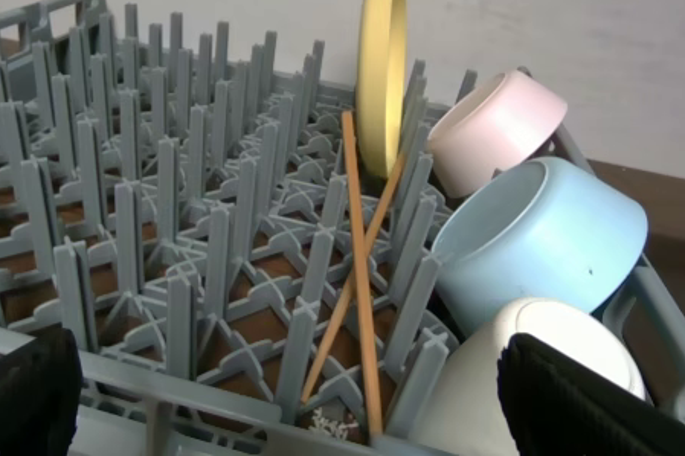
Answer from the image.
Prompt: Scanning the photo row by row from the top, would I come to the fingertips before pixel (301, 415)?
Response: yes

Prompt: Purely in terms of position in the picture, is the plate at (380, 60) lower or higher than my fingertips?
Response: higher

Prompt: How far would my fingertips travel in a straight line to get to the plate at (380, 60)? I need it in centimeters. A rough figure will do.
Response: 27

